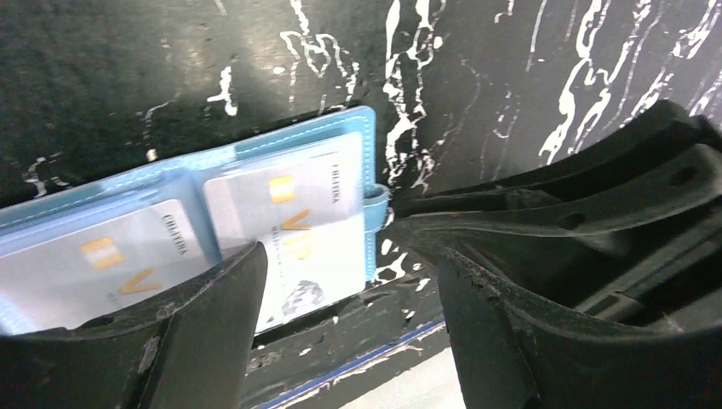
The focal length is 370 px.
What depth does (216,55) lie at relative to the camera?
0.372 ft

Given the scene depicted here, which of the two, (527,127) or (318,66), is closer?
(318,66)

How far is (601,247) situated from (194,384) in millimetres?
135

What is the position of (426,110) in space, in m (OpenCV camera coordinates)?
(0.034, -0.046, 0.173)

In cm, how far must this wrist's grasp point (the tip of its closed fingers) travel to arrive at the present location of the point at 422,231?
3.9

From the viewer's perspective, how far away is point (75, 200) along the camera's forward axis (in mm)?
111

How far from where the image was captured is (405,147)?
7.08 inches

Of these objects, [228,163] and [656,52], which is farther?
[656,52]

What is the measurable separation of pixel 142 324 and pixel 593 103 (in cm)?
29.4

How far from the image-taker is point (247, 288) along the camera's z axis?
0.417 ft

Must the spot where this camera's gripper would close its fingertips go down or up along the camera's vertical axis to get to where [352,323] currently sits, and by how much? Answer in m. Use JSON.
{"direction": "down", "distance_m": 0.060}

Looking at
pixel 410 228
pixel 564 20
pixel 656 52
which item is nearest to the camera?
pixel 410 228

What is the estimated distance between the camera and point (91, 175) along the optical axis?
113 millimetres

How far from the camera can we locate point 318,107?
142 millimetres

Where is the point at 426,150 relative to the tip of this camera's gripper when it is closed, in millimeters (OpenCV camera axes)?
(40, -47, 40)

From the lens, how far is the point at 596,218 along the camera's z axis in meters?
0.125

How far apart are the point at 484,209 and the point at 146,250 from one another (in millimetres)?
139

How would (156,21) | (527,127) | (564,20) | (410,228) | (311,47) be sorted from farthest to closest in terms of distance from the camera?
(527,127) → (564,20) → (410,228) → (311,47) → (156,21)

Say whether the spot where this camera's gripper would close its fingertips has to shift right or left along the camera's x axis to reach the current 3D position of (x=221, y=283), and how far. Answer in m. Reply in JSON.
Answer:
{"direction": "left", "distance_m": 0.035}

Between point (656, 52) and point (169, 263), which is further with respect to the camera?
point (656, 52)

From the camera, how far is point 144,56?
104 mm

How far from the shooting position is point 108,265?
4.74 inches

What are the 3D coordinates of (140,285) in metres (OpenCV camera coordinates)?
(-0.077, 0.027, 0.130)

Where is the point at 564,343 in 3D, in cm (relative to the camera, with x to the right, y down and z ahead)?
(3.4, 2.2, 6.0)

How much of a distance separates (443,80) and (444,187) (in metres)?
0.067

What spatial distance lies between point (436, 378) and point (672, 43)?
360 mm

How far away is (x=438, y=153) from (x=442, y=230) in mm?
51
